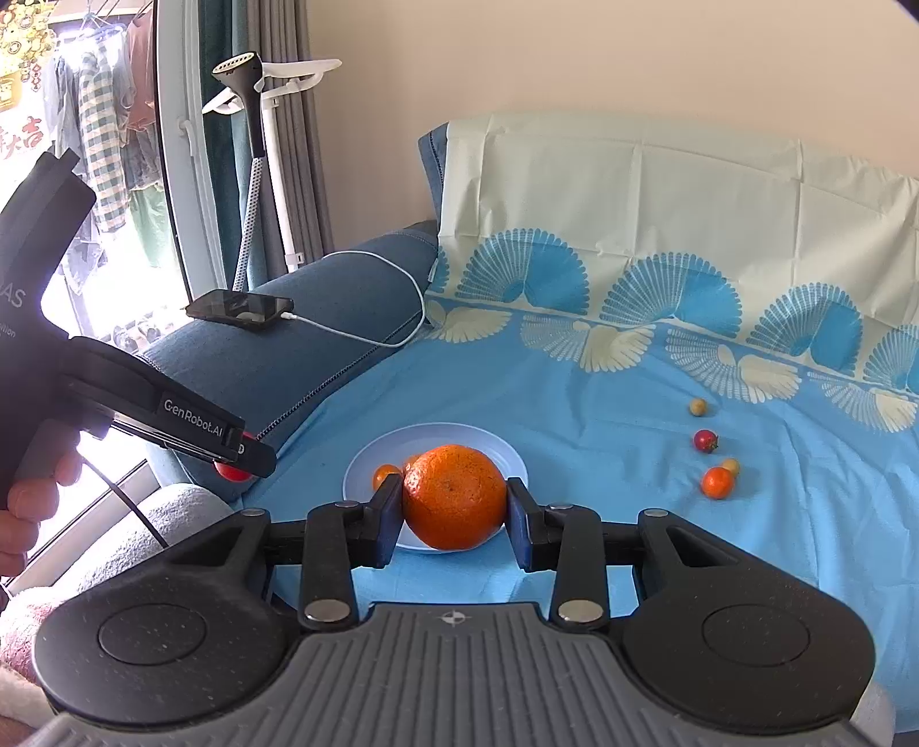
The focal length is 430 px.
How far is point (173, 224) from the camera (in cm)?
100.4
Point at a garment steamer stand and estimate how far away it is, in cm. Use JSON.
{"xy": [244, 73], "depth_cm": 64.5}
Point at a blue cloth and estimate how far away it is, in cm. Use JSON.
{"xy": [512, 377], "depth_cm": 66.0}
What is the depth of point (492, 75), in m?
0.790
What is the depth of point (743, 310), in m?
0.618
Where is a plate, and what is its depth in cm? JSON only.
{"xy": [406, 442], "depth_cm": 52.2}
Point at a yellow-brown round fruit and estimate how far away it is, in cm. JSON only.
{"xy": [454, 493], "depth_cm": 12.3}
